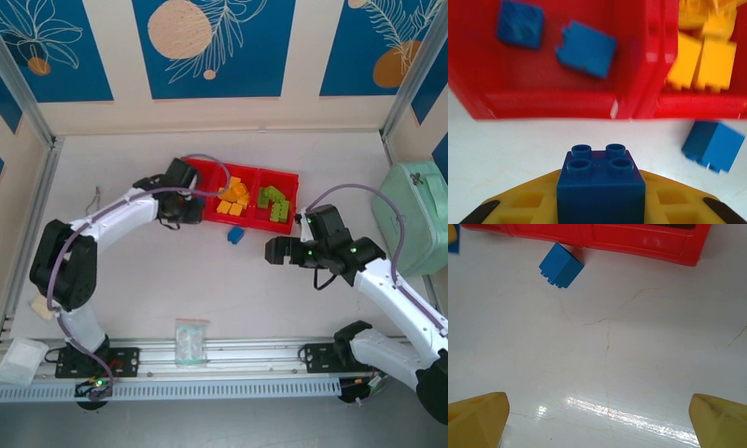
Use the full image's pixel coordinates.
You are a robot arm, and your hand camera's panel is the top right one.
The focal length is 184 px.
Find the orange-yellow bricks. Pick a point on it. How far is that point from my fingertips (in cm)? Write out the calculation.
Where the fingertips would meet: at (600, 180), depth ≈ 9.4 cm
Orange-yellow bricks: at (702, 60), depth ≈ 15.7 cm
Ahead = object depth - fingertip depth = 15.7 - 9.4 = 6.3 cm
Right of the fingertips ≈ 8.9 cm
Down from the fingertips ≈ -7.9 cm
Straight-line distance = √(ahead² + right² + down²) = √(6.3² + 8.9² + (-7.9)²) = 13.5 cm
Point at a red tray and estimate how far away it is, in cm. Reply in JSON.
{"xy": [551, 100], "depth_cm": 13.1}
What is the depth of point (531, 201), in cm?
7.1
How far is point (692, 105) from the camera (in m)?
0.150
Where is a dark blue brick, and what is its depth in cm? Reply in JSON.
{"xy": [600, 184], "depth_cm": 6.2}
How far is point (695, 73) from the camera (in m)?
0.157
